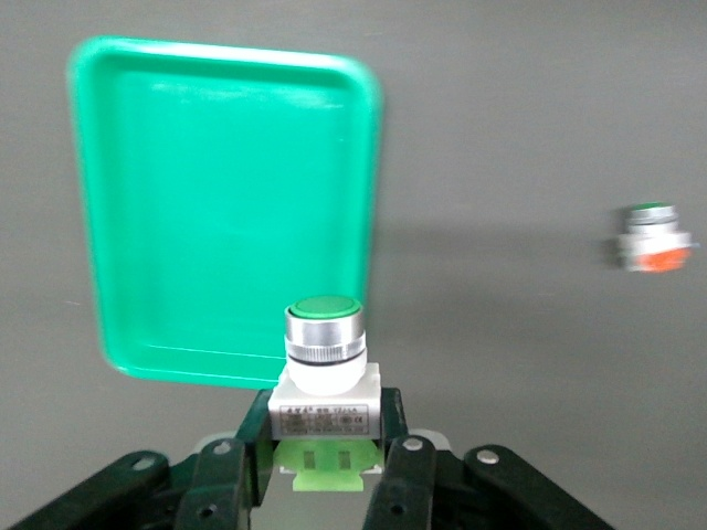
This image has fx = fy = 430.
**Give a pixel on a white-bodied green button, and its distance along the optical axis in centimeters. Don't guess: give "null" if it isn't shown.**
[324, 382], 14.3 centimetres

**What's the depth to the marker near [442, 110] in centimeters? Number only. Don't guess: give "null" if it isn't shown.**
null

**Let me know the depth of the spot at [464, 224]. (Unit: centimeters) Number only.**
42.5

